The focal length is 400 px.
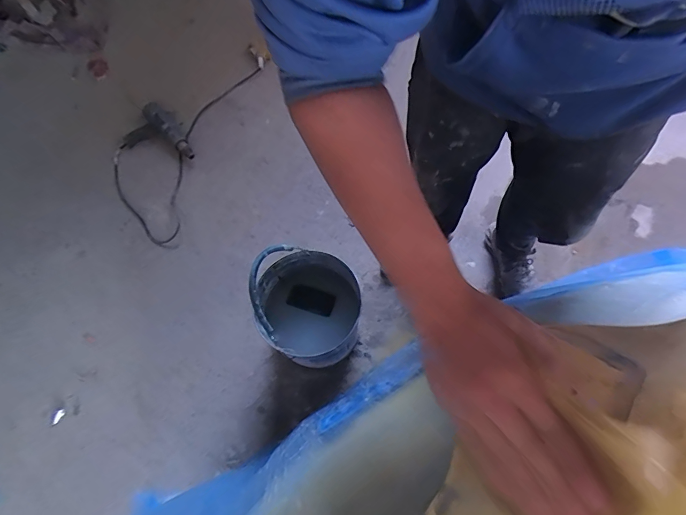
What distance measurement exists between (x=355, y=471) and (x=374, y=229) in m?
0.395

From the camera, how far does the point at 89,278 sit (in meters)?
1.386

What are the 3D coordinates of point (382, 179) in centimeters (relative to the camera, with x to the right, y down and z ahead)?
(3.6, -7.0, 35.9)

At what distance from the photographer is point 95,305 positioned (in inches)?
53.10

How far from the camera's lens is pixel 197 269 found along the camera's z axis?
1393 mm

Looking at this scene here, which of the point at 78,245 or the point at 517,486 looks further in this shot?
the point at 78,245

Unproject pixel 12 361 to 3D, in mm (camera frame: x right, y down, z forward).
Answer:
(-1075, 336, 1288)

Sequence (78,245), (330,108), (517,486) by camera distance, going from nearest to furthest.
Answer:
(517,486) → (330,108) → (78,245)

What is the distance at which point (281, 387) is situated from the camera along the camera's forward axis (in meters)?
1.250

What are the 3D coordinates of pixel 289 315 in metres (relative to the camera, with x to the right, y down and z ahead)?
(-0.148, 0.161, 1.102)

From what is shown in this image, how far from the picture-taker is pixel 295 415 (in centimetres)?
121.5

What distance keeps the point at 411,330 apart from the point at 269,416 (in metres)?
0.521

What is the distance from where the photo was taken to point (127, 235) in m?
1.431

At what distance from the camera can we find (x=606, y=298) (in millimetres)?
688

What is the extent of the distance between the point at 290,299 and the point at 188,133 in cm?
89.6

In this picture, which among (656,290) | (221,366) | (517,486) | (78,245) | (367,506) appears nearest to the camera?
(517,486)

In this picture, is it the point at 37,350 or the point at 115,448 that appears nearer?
the point at 115,448

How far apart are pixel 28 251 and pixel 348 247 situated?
112.6 cm

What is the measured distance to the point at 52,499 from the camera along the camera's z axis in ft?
3.830

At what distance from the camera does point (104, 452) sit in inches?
45.65

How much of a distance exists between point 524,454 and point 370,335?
1038 millimetres

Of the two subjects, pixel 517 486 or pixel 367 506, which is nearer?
pixel 517 486

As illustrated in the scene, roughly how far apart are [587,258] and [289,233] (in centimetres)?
106.2
